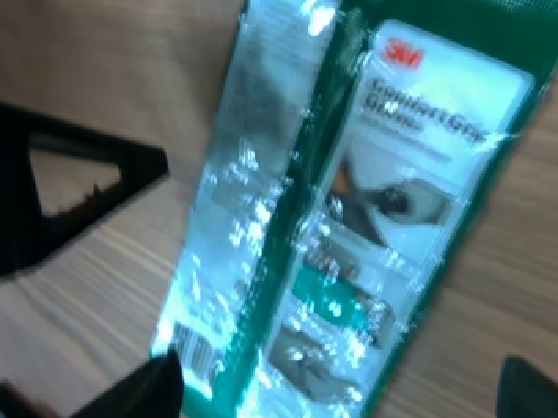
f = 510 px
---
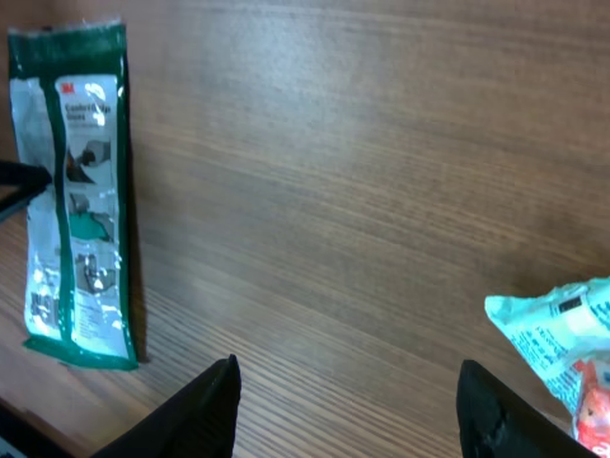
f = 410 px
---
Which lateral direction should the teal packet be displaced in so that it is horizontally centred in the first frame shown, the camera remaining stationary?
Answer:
left
